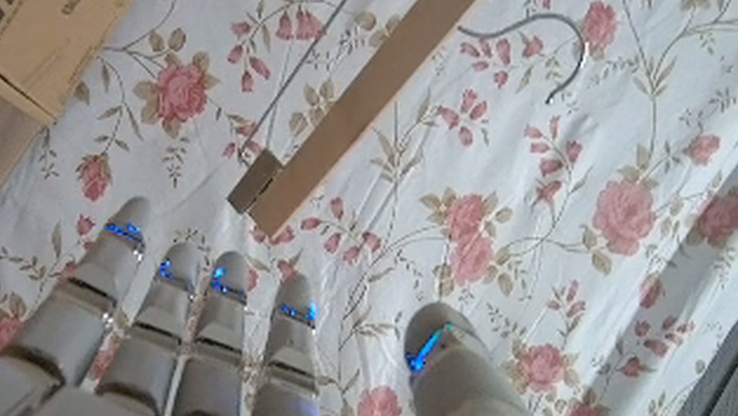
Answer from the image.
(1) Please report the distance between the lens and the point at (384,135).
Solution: 26.1 inches
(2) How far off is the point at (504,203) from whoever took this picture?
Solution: 28.2 inches
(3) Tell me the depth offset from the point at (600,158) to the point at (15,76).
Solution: -21.9 inches
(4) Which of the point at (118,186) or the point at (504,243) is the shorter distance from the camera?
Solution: the point at (118,186)
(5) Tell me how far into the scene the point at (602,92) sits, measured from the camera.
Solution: 30.5 inches
